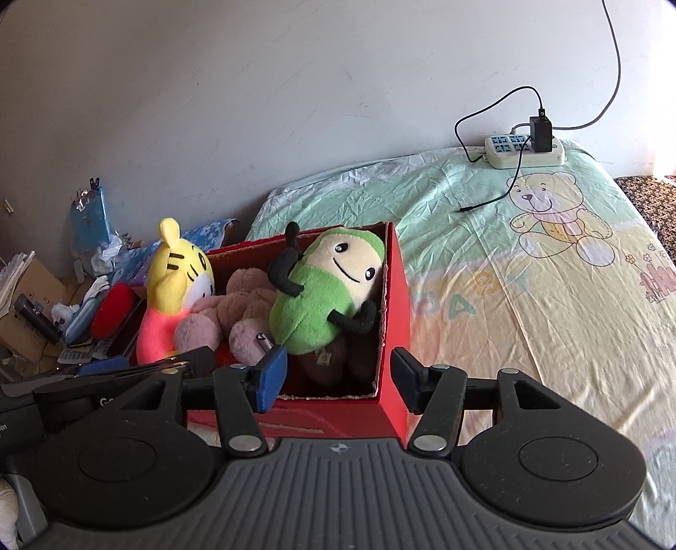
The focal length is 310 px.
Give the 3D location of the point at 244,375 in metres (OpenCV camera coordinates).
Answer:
(-0.032, 0.033, 0.098)

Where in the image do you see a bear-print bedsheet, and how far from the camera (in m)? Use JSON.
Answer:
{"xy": [528, 275], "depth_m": 0.354}

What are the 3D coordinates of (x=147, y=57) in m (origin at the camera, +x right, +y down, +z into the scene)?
(-0.453, -0.511, 0.503)

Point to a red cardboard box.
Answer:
[397, 296]

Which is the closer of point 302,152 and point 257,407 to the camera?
point 257,407

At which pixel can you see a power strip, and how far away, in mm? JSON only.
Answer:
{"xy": [528, 153], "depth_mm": 488}

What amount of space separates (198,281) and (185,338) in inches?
3.30

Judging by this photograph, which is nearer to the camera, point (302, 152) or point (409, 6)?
point (409, 6)

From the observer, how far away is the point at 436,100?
55.5 cm

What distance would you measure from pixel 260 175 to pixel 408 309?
540mm

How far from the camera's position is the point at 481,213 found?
461mm

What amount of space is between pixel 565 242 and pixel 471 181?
0.725ft

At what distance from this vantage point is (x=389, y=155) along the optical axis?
65.9cm

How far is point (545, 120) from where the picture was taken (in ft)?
1.41

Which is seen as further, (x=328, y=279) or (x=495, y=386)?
(x=328, y=279)

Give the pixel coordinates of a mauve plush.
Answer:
[237, 313]

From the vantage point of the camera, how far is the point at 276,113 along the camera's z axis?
614 millimetres

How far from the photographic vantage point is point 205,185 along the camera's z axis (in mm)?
760

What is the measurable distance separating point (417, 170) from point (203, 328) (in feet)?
1.69

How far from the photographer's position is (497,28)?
1.359ft

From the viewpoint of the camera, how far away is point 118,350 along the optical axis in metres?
0.52
